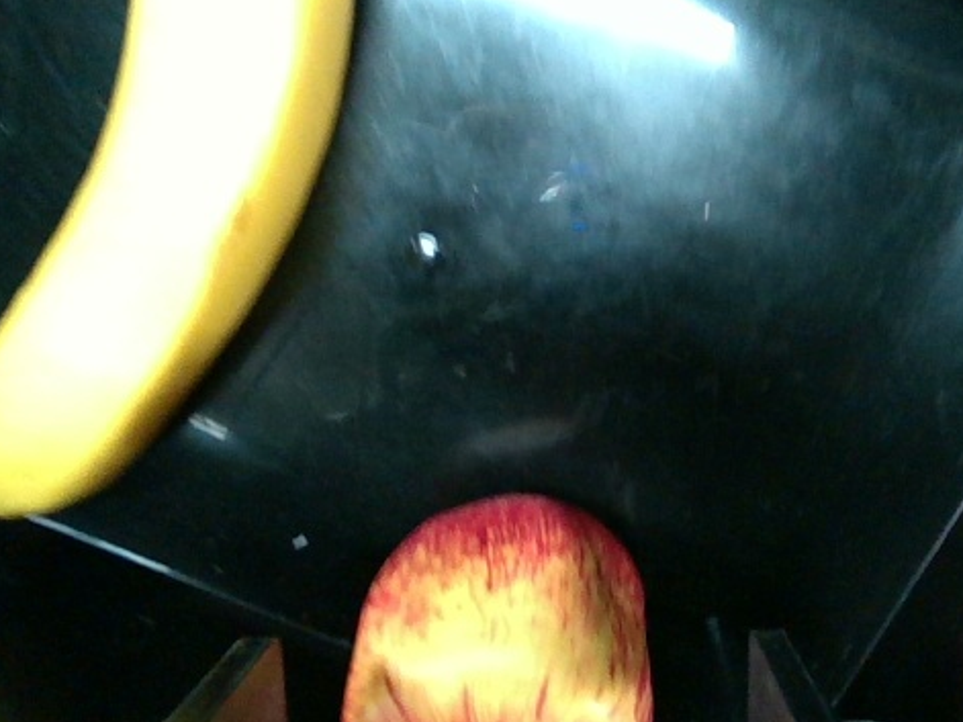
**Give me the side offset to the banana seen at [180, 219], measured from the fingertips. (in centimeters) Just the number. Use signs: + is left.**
6.4

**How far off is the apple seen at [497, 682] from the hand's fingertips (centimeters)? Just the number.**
2.2

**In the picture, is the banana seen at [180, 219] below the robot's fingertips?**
no

